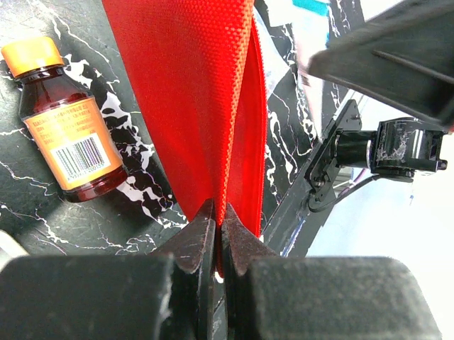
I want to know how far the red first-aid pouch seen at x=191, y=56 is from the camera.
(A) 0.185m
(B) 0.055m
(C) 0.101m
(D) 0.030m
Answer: C
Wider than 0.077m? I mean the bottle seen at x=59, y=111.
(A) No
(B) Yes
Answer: A
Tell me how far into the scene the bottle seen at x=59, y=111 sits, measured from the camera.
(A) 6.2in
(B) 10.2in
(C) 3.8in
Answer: A
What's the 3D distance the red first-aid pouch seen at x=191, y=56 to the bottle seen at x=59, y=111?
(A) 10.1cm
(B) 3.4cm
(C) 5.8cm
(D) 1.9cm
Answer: A
